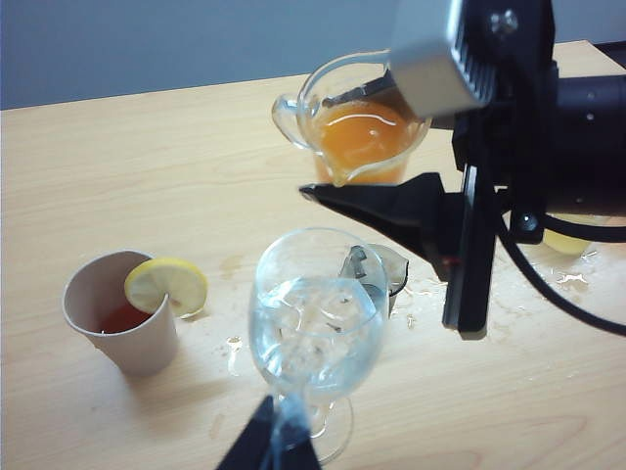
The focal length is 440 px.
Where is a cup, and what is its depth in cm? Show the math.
Location: (144, 348)
Edges: (96, 258), (143, 375)
Span in pixels = sqrt((143 - 96)^2 + (375 - 258)^2) = 126 px
Actual span ≈ 10.6 cm
Depth = focal length * actual span / span in pixels = 440 * 10.6 / 126 = 37.0 cm
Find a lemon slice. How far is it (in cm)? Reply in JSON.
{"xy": [177, 278], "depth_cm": 32.6}
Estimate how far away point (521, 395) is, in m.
0.388
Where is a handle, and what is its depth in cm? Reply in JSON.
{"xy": [286, 105], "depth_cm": 22.0}
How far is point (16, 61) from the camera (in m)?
1.562
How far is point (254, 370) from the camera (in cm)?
39.1
